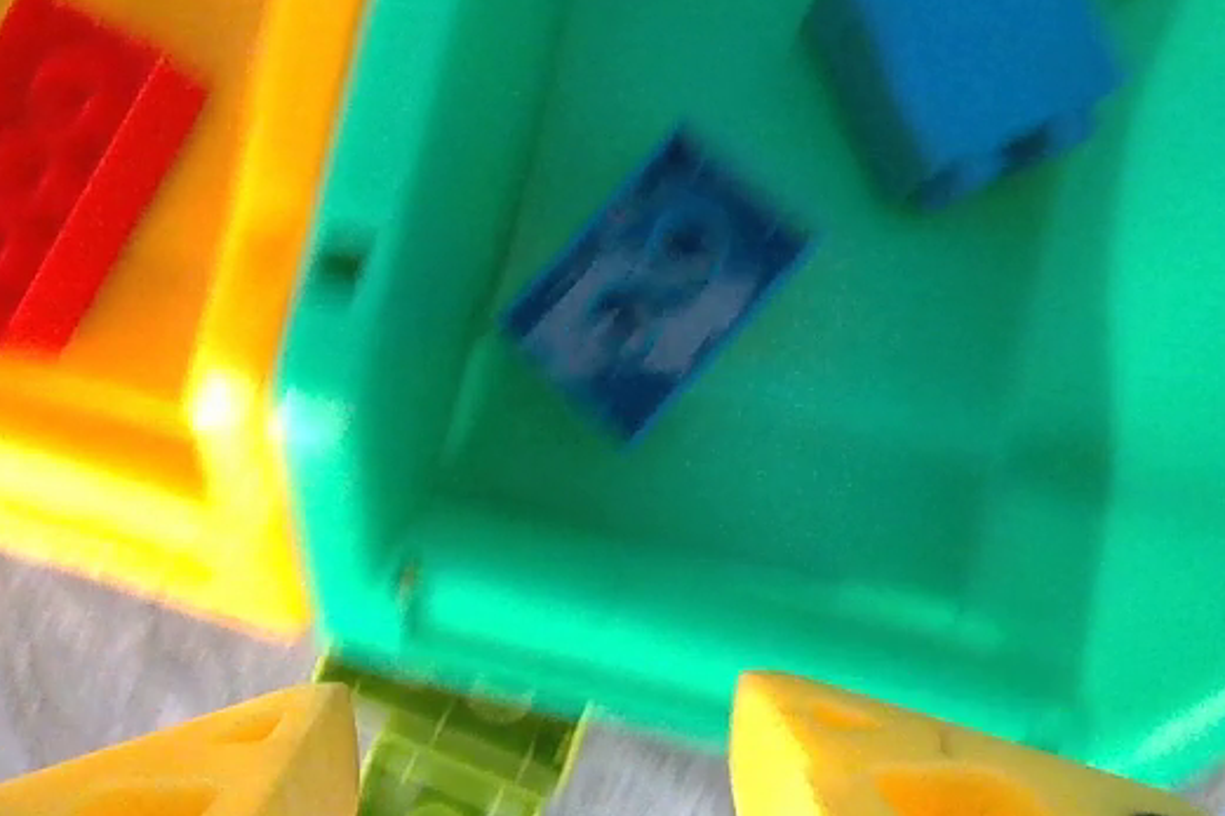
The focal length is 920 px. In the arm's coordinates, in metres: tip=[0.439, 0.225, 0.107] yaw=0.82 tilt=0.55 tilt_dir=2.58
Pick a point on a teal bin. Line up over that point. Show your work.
Teal bin: at (720, 610)
Where the gripper would land: (576, 645)
Error right in the image: about 0.021 m
Error up in the image: about 0.005 m
Image right, in the arm's axes = (cos(yaw), sin(yaw)) = (cos(0.82), sin(0.82)) = (0.682, 0.731)
Image up, in the arm's axes = (-sin(yaw), cos(yaw)) = (-0.731, 0.682)
Move = error right * image right + error up * image up = 0.021 * (0.682, 0.731) + 0.005 * (-0.731, 0.682) = (0.011, 0.019) m
Goal = tip + move = (0.439, 0.225) + (0.011, 0.019) = (0.450, 0.244) m
Distance to move = sqrt(0.011^2 + 0.019^2) = 0.022 m
Lined up to begin with (within 0.02 m)? 0.022 >= 0.02, so no
